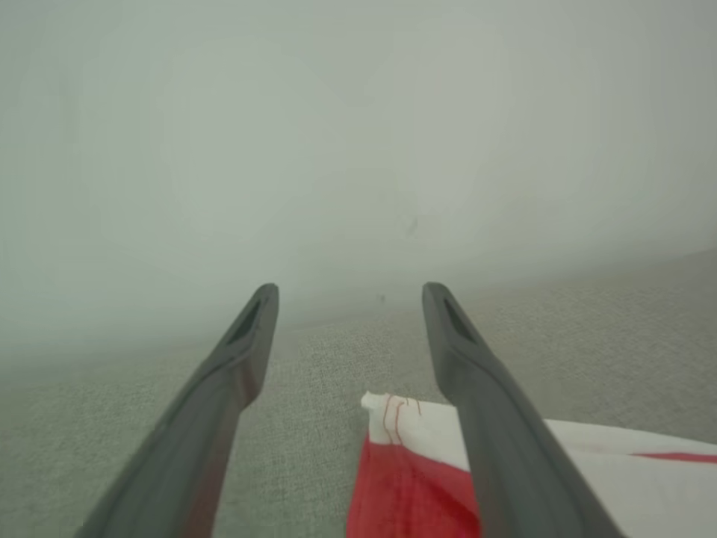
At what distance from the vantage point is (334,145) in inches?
12.83

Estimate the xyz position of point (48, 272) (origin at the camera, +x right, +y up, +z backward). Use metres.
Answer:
(-0.280, -0.003, -0.310)

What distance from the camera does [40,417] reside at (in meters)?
0.168

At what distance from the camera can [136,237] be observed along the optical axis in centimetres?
31.8

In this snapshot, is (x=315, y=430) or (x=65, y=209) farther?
(x=65, y=209)

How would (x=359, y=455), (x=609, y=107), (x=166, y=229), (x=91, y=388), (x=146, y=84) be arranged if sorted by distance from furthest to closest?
(x=609, y=107) > (x=166, y=229) > (x=146, y=84) > (x=91, y=388) > (x=359, y=455)

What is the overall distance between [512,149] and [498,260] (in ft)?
0.436

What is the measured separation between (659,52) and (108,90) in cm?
50.2

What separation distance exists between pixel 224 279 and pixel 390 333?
20.3 centimetres

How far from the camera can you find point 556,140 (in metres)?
0.383

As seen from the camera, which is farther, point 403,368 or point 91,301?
point 91,301

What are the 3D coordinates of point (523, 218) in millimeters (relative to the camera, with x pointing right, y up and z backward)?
(191, 58, -424)

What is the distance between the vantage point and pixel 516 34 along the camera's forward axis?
318mm

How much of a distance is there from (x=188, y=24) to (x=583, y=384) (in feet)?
1.140

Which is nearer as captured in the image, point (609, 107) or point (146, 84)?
point (146, 84)

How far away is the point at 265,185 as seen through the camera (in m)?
0.327

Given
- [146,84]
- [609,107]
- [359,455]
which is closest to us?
[359,455]

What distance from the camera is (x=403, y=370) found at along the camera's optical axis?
20.6cm

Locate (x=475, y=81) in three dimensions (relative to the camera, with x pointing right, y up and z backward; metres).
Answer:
(0.104, 0.167, -0.330)

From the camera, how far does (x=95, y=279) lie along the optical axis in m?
0.325

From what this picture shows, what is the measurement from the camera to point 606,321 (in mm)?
257

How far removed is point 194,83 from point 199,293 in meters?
0.192

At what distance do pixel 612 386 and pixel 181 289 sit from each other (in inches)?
14.09
